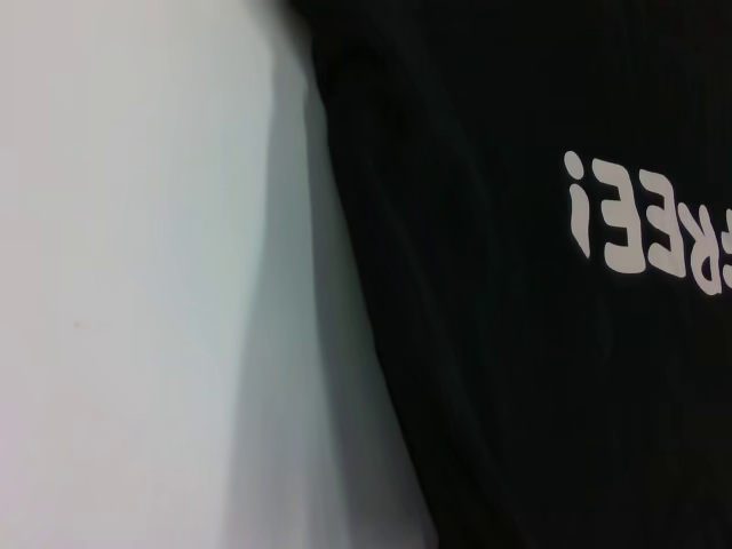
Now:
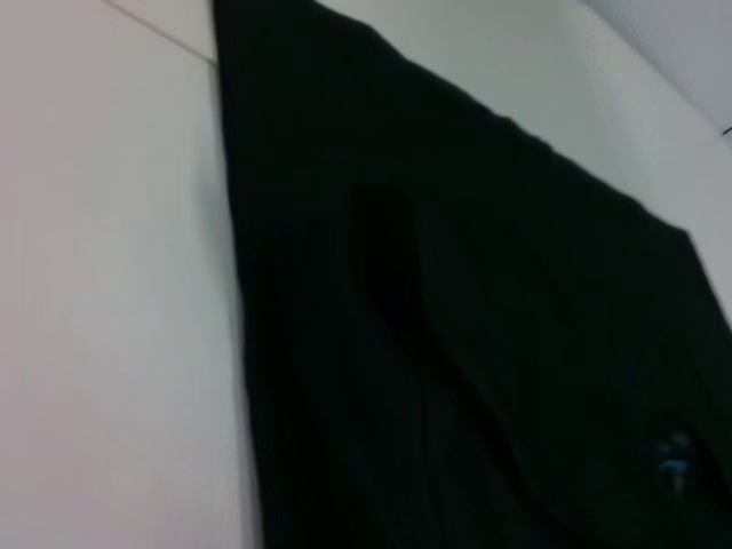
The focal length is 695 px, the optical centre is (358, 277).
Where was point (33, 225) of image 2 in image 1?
out of view
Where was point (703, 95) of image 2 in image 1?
out of view
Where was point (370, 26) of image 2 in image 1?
out of view
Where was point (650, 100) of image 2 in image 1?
out of view
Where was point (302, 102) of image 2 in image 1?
out of view
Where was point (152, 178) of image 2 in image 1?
out of view
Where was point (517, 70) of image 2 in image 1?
out of view
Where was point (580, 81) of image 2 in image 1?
out of view
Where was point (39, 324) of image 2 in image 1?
out of view
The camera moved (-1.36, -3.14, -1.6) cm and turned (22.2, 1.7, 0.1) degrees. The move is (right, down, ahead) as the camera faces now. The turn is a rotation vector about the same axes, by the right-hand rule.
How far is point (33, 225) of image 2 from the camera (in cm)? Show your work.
Same point in image 1: out of view, so can't triangulate
Depth ≈ 21.4 cm
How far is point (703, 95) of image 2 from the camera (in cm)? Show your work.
Same point in image 1: out of view, so can't triangulate
Depth ≈ 99.8 cm
